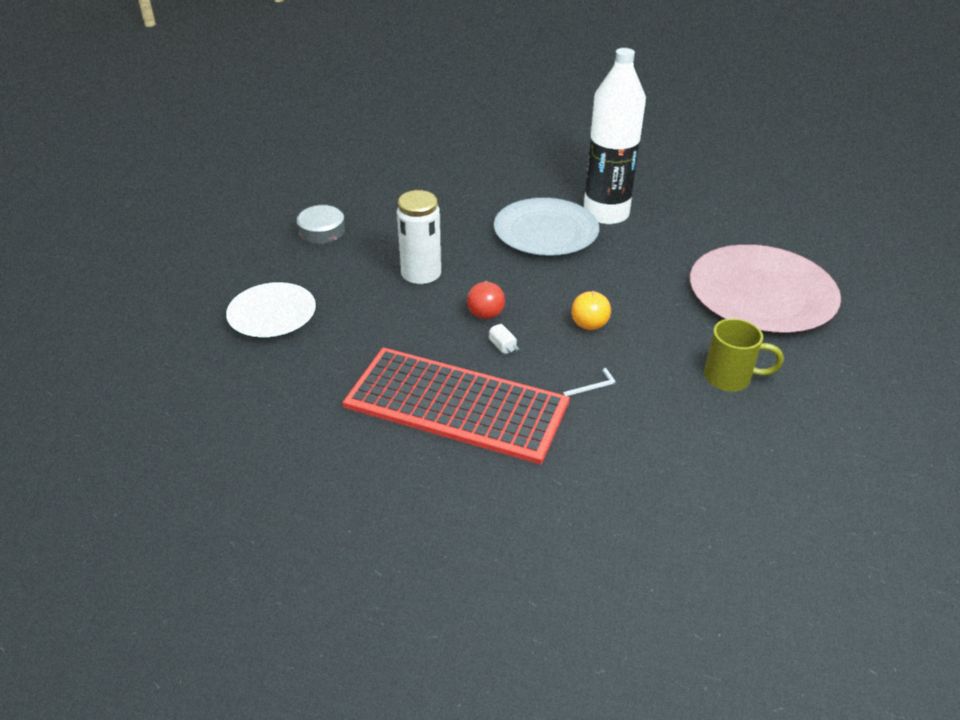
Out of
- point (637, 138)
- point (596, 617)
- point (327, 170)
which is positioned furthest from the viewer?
point (327, 170)

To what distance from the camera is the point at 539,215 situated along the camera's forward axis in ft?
5.33

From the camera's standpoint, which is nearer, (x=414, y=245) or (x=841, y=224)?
(x=414, y=245)

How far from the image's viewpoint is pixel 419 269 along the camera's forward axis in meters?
1.44

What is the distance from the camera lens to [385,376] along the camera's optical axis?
4.148 feet

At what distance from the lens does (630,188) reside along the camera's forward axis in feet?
5.20

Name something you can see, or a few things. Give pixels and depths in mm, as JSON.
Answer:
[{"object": "keyboard", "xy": [459, 404], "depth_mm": 1225}, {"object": "plate", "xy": [546, 226], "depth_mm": 1597}]

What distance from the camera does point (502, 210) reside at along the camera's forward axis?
1613mm

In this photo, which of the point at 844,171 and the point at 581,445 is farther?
the point at 844,171

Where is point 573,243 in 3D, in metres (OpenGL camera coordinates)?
(0.170, 0.211, -1.547)

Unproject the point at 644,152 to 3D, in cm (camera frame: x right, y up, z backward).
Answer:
(35.2, 44.4, -182.5)

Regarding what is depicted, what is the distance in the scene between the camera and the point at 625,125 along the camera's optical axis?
148.3cm

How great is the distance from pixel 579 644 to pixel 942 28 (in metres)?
2.23

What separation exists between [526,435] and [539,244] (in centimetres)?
49.2

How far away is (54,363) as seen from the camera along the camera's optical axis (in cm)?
130.8

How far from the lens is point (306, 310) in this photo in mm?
1389

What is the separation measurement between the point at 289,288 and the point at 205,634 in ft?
2.08

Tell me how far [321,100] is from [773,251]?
110.5 cm
